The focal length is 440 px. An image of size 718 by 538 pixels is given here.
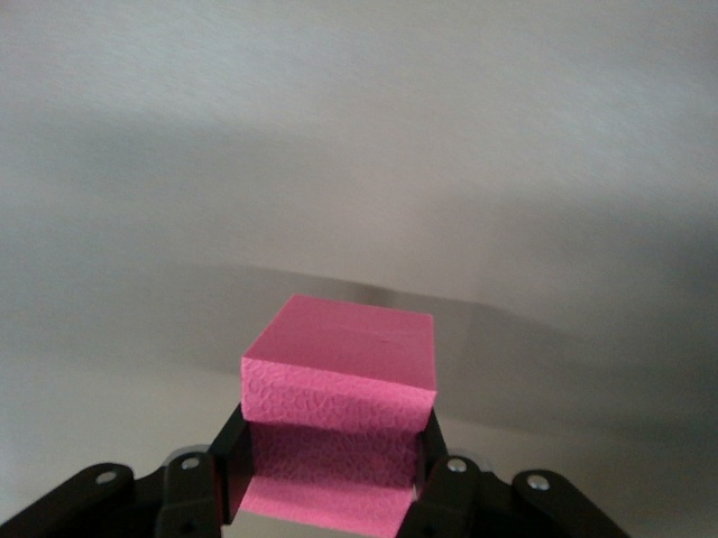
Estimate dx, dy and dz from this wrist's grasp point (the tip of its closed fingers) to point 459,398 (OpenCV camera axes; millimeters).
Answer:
(65, 8, 79)

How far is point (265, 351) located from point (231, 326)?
0.122 meters

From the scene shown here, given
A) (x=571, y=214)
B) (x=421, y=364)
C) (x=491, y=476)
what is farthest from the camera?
(x=571, y=214)

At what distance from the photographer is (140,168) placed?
0.748 feet

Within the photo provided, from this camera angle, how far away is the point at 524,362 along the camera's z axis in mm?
232

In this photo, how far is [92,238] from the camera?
9.60 inches

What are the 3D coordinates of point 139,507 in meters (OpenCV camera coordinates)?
(-0.054, 0.056, 0.104)

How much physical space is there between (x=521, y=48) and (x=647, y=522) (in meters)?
0.270

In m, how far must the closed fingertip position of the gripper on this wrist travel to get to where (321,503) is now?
0.025

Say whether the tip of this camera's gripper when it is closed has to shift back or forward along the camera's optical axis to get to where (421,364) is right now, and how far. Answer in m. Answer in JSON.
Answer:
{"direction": "back", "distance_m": 0.024}

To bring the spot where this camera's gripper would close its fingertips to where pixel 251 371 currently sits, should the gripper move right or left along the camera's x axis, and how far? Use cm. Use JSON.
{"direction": "left", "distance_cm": 2.3}

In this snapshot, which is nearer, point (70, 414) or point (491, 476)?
point (491, 476)

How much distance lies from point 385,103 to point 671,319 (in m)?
0.177

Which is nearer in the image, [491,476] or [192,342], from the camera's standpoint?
[491,476]

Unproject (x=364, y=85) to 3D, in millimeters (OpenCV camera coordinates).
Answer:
(1, -88, 202)

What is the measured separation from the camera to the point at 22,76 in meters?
0.222

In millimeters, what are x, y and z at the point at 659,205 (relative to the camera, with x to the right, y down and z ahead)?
(138, -32, 200)

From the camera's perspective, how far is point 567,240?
210 mm

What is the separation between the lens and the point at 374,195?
0.216 metres

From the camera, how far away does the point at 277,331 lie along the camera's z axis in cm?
14.9

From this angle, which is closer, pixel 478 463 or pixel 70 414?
pixel 478 463

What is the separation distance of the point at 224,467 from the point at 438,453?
6.0cm

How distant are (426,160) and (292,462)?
144 mm

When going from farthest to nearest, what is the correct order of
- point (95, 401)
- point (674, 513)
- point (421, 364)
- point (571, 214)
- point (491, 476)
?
point (95, 401) > point (674, 513) > point (571, 214) > point (421, 364) > point (491, 476)

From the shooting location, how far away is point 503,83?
19.4 cm

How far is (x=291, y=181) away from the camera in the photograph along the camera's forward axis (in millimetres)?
219

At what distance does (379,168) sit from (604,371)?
0.158 meters
